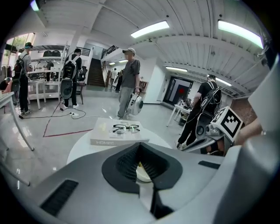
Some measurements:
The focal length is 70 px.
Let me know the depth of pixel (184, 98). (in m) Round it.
4.7 m

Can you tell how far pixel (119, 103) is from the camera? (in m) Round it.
3.0 m

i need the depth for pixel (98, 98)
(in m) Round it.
2.8 m

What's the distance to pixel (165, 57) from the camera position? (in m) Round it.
2.8 m

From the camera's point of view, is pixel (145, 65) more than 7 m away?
no

